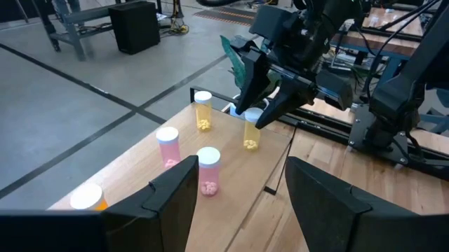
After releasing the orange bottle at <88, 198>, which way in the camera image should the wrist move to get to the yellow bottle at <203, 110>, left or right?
right
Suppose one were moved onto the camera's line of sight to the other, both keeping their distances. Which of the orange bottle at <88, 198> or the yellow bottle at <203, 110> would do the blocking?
the orange bottle
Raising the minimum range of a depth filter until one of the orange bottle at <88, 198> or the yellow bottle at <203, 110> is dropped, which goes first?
the orange bottle
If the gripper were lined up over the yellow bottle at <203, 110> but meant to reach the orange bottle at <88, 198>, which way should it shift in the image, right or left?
left
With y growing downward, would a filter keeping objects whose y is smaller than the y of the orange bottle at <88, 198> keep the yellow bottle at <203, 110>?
yes
